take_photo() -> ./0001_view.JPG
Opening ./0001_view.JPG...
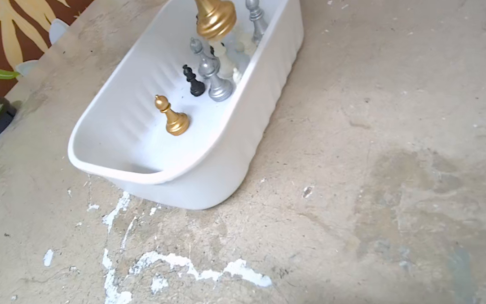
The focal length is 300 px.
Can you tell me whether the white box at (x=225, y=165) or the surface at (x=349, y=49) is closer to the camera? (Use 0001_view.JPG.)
the white box at (x=225, y=165)
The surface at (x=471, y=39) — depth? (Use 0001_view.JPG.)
24.4 cm
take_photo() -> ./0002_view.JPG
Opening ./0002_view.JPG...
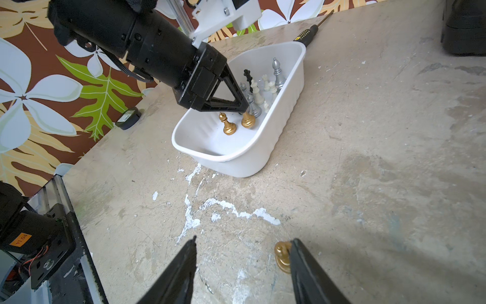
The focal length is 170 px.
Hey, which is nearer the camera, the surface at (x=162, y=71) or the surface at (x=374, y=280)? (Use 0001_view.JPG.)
the surface at (x=374, y=280)
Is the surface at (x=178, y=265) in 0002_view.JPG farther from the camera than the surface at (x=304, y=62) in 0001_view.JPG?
no
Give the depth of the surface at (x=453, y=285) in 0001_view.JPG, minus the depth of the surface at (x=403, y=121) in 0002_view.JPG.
-4.9 cm
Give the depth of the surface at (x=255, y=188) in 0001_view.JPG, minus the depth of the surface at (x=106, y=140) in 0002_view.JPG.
-32.1 cm
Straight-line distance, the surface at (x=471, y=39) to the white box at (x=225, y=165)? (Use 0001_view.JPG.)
21.0 cm
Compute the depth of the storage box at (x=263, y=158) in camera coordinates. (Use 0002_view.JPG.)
23.0 cm
